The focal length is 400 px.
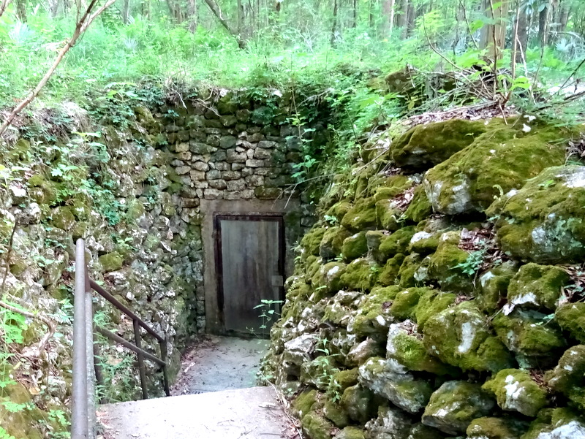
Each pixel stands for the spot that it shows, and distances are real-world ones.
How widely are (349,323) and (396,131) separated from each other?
4.76 feet

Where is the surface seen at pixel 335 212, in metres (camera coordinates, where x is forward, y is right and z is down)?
(3.16, 0.34, -0.05)

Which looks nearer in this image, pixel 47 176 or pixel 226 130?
pixel 47 176

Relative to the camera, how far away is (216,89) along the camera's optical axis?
496 centimetres

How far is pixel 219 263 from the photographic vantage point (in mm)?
5484

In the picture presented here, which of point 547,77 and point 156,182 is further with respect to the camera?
point 156,182

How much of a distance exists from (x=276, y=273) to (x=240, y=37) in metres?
4.29

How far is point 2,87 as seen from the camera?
11.0ft

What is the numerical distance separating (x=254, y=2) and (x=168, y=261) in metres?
5.54

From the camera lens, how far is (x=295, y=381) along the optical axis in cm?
255

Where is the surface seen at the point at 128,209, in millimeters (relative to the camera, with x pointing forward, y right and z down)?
(4062, -1669, -104)

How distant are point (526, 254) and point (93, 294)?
3042 mm

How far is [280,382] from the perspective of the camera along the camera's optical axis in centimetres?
274

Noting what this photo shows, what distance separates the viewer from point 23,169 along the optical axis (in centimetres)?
288

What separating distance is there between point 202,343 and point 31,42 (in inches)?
168

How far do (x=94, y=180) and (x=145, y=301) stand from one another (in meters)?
1.28

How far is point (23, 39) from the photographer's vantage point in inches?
185

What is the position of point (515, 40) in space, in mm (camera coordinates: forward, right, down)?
(2186, 1218, -980)

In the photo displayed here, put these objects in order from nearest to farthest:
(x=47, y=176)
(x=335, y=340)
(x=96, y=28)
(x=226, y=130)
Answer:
1. (x=335, y=340)
2. (x=47, y=176)
3. (x=226, y=130)
4. (x=96, y=28)

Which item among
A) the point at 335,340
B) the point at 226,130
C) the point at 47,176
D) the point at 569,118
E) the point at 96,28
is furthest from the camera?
the point at 96,28

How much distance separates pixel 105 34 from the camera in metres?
6.00

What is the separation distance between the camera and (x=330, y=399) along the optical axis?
80.9 inches
